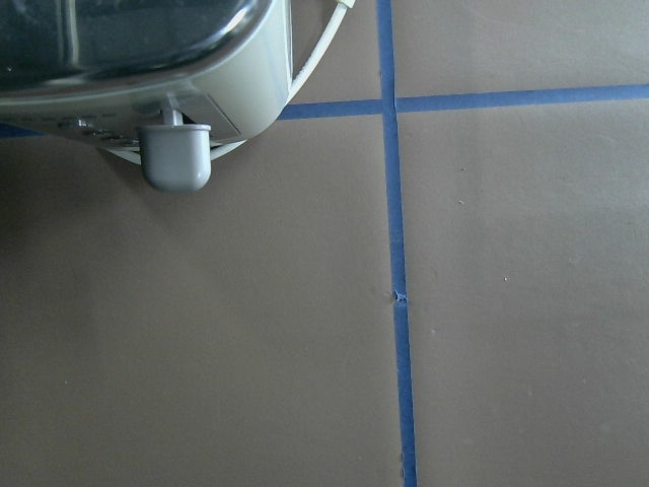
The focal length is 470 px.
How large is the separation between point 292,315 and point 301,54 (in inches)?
7.02

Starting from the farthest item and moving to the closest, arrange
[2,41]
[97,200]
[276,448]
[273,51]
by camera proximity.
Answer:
[276,448], [97,200], [273,51], [2,41]

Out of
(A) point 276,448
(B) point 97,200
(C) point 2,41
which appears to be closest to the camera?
(C) point 2,41

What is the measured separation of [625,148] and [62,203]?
15.48 inches

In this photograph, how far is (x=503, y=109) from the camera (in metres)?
0.328

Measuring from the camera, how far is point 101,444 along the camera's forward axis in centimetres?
33.2

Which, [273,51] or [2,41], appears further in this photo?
[273,51]

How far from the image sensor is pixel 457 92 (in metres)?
0.326

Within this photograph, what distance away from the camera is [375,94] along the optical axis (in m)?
0.323

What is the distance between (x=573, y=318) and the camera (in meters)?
0.343

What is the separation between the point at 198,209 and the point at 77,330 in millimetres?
118

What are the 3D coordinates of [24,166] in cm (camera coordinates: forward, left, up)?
(31.4, 20.0, 5.3)

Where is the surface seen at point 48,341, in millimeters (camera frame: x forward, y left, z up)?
(324, 191, -66)

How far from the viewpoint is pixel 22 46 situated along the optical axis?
0.136 metres

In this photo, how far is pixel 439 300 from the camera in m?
0.337

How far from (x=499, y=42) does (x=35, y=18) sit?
0.287 meters

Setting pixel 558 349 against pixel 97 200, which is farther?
pixel 558 349

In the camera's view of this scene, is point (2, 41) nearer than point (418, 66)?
Yes

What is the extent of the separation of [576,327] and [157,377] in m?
0.303

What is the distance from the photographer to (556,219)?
0.337m

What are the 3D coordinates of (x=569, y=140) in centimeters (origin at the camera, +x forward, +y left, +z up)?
(33.2, -17.2, 7.5)

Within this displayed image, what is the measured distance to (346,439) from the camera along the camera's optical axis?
34.2cm

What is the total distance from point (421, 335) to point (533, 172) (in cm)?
14.0
